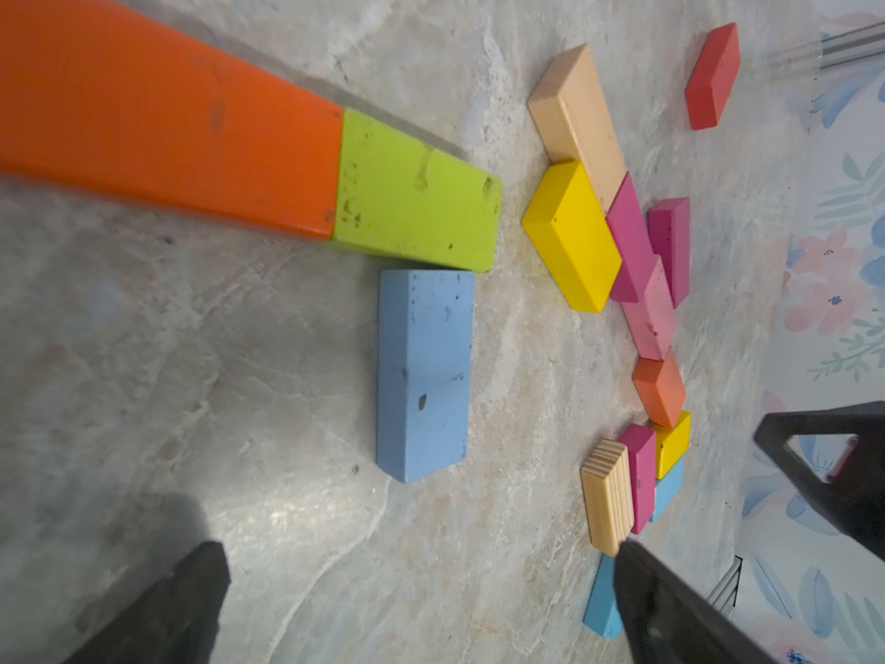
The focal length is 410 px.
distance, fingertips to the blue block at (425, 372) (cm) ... 4.5
